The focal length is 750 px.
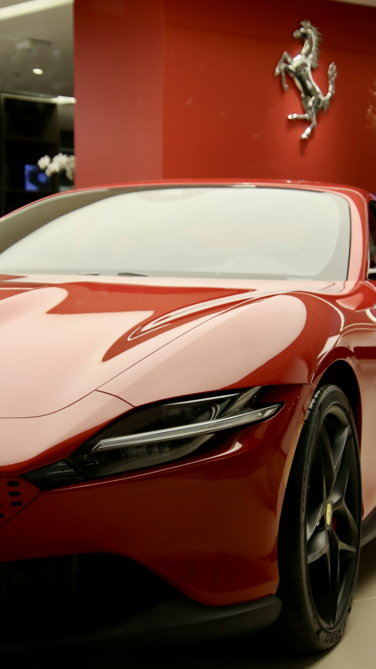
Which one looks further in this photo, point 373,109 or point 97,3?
point 373,109

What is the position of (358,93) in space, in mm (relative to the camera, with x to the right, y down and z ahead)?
(1837, -2595, 8109)

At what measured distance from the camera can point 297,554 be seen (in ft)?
4.39

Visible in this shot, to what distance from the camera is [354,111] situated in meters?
8.12

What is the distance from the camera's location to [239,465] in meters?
1.20

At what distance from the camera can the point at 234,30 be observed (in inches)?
277

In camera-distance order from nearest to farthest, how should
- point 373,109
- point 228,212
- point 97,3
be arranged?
point 228,212
point 97,3
point 373,109

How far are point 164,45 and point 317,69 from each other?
1893mm

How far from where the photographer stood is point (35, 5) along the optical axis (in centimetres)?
820

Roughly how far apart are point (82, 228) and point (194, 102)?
190 inches

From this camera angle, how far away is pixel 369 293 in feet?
6.47

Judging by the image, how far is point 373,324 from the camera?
1865mm

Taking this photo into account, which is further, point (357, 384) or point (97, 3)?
point (97, 3)

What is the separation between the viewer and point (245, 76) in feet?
23.4

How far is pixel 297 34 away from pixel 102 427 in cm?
709

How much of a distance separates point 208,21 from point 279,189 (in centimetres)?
512

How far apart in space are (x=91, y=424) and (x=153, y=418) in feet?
0.33

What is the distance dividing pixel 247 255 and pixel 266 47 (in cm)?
581

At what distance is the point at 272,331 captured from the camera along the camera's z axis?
137cm

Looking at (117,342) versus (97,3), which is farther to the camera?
(97,3)

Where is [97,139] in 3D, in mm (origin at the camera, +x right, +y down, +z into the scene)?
(-853, -1835, 7070)

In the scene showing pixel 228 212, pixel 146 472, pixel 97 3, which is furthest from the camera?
pixel 97 3

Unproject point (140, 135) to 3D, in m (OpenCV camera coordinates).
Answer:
(-0.42, -1.78, 6.73)
